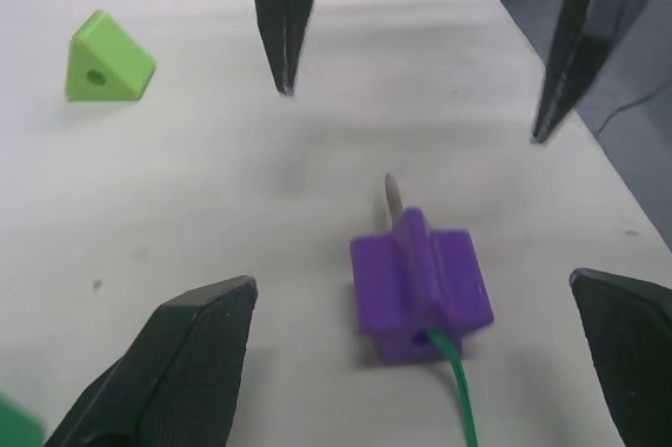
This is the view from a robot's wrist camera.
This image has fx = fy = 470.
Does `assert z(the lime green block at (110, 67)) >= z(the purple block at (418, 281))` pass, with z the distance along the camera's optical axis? yes
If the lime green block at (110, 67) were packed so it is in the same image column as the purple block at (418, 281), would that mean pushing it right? yes
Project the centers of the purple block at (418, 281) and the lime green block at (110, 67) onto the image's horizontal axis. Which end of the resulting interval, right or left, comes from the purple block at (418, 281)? right
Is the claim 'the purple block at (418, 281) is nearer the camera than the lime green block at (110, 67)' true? yes
